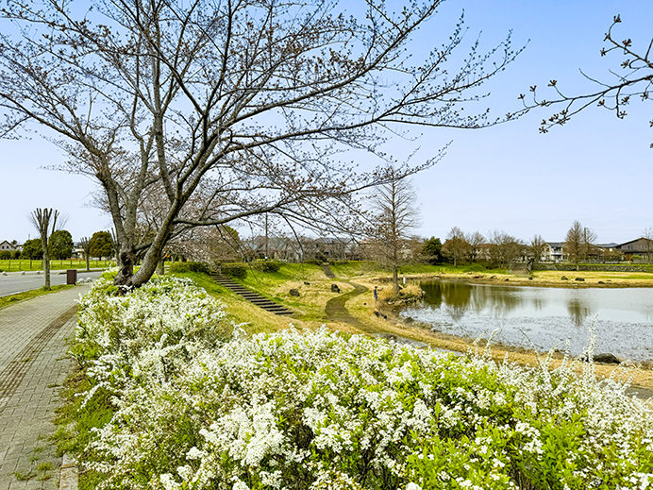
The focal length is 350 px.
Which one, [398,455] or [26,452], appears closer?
[398,455]

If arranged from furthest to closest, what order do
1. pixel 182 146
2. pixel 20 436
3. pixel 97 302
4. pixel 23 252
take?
pixel 23 252
pixel 182 146
pixel 97 302
pixel 20 436

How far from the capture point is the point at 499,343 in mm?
12812

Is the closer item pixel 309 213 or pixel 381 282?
pixel 309 213

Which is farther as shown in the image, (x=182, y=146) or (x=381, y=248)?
(x=182, y=146)

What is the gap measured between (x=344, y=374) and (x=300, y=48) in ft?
14.7

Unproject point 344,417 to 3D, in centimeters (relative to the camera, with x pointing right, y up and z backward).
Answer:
(13, -122, -245)

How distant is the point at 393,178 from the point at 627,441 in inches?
170

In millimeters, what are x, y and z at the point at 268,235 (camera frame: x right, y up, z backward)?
(-1228, 200, -7320)

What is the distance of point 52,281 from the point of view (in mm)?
25234

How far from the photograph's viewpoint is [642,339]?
13609 mm

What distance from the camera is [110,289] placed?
322 inches

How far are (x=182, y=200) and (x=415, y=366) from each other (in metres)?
5.60

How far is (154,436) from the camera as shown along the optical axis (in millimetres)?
2848

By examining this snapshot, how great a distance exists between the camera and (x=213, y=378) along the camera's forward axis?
10.7ft

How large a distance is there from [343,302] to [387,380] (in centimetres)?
1860

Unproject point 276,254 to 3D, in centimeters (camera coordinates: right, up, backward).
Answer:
(-111, -21, -761)

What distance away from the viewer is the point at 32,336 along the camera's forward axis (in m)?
9.38

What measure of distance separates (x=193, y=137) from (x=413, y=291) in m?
22.9

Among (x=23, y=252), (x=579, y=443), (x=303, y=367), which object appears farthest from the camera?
(x=23, y=252)

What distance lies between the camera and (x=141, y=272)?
8656 millimetres

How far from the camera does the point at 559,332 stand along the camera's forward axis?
1497 cm

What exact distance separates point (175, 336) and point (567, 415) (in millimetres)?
4604
